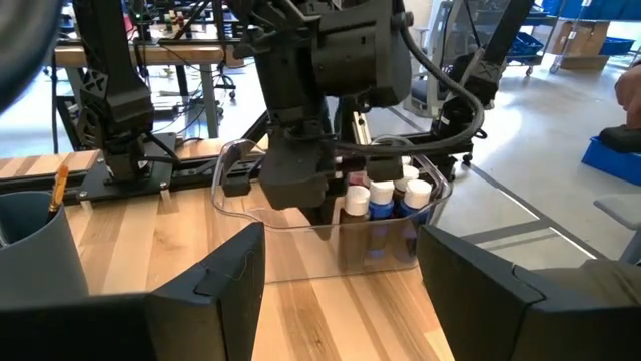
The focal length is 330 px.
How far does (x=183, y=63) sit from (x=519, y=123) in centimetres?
312.1

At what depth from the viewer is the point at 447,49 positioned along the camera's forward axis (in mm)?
1825

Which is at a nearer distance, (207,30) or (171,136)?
(171,136)

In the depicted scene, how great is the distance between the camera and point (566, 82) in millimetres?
4660

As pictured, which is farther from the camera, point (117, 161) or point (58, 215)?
point (117, 161)

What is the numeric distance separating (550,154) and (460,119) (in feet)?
8.42

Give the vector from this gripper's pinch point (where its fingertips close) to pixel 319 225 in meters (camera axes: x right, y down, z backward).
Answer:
(-0.013, 0.025, -0.237)

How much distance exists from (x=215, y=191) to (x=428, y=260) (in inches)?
11.33

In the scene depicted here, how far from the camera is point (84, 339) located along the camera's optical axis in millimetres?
36

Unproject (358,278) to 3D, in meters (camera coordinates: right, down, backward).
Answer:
(0.041, 0.110, -0.377)

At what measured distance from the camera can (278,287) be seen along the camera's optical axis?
0.36 m

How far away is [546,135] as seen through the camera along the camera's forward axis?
2.99 m

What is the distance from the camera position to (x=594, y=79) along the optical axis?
4.87 meters

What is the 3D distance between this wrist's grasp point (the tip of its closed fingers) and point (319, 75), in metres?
0.18

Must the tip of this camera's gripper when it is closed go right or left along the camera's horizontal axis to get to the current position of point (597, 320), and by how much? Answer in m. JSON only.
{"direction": "right", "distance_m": 0.028}

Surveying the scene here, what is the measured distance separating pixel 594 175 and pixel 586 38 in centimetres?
355.7

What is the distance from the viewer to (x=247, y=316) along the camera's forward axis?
2.74 inches

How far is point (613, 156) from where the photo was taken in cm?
236.0

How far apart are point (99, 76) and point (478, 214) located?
196.6 cm

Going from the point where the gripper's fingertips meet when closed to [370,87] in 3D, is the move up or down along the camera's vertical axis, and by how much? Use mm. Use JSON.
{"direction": "up", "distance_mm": 93}

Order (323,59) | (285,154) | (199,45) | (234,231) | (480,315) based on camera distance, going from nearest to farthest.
1. (480,315)
2. (323,59)
3. (285,154)
4. (234,231)
5. (199,45)

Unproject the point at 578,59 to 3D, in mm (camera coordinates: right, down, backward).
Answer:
(3850, -1862, -4827)

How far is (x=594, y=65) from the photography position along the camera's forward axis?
519.7 centimetres

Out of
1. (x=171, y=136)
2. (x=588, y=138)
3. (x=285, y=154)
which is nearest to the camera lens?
(x=285, y=154)

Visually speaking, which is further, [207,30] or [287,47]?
[207,30]

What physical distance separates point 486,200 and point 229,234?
1995 mm

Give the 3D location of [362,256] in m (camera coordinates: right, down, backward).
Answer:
(0.044, 0.081, -0.361)
